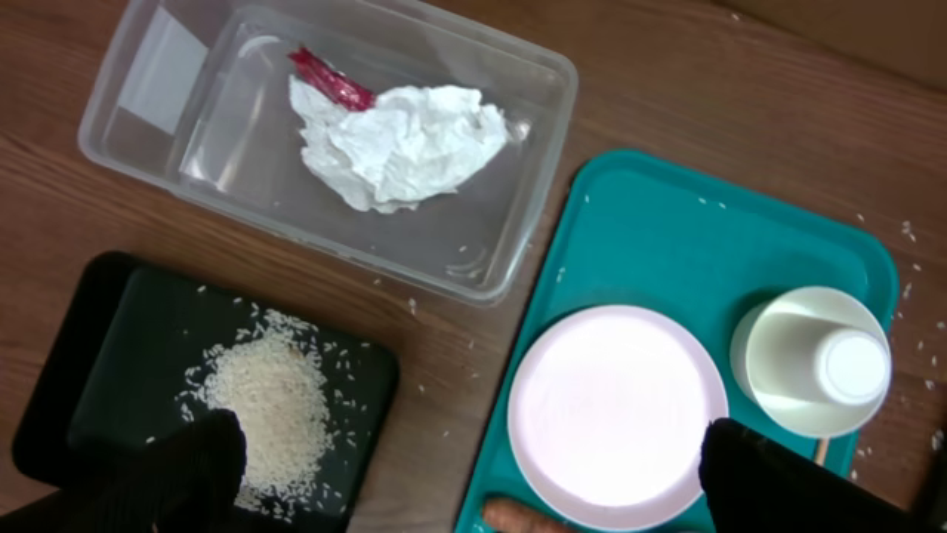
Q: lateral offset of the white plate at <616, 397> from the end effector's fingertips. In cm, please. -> Right: 12.3 centimetres
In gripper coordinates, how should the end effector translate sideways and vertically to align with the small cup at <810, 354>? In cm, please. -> Right: 24.3 centimetres, then down: 13.7 centimetres
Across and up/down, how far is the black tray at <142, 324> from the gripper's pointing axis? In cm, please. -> Left: 29.1 centimetres, then down: 15.6 centimetres
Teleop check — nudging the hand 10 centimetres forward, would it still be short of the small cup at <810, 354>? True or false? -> True
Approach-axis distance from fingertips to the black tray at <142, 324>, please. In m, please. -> 0.280 metres
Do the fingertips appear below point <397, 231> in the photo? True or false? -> True
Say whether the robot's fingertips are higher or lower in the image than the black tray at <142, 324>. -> Lower
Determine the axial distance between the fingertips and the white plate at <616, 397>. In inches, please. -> 10.1 inches
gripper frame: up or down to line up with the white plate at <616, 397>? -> Down
